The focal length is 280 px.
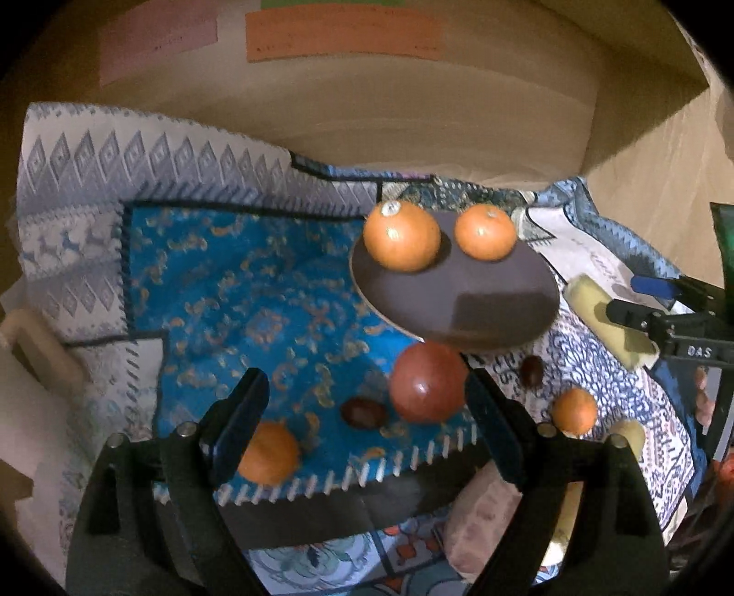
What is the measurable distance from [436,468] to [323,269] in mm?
193

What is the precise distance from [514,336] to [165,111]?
395mm

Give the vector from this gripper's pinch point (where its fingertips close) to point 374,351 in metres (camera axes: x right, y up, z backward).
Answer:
(0.005, -0.005, -0.069)

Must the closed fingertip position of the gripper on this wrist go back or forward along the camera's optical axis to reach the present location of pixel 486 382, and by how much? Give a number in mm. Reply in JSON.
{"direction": "back", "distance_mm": 34}

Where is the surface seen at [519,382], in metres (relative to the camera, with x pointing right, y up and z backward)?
(0.112, -0.063, -0.179)

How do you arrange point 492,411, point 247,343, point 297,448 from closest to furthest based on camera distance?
point 492,411 → point 297,448 → point 247,343

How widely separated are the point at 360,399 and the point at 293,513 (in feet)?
0.263

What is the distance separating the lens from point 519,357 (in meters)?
0.193

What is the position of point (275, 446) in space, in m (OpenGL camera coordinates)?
(-0.046, -0.076, -0.122)

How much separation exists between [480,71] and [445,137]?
105 millimetres

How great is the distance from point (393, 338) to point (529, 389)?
10.9 centimetres

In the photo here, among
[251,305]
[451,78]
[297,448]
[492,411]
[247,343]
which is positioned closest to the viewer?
[492,411]

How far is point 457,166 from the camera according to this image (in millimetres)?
335

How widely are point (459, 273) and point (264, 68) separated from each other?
28.7 cm

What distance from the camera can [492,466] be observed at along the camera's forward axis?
119mm

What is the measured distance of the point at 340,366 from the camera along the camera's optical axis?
0.627ft

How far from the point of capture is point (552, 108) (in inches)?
11.11

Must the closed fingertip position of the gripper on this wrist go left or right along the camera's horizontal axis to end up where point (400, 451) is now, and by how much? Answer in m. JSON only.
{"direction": "right", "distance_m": 0.020}

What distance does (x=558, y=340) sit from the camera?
0.200m

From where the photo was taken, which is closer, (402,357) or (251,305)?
(402,357)

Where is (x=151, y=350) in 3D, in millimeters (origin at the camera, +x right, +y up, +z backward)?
(-180, -45, -182)

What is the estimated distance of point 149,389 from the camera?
0.536 feet

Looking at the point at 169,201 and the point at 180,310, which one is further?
the point at 180,310

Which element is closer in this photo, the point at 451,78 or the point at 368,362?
the point at 368,362

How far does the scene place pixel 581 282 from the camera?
212mm

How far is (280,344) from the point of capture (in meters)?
0.198

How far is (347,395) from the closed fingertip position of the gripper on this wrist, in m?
0.055
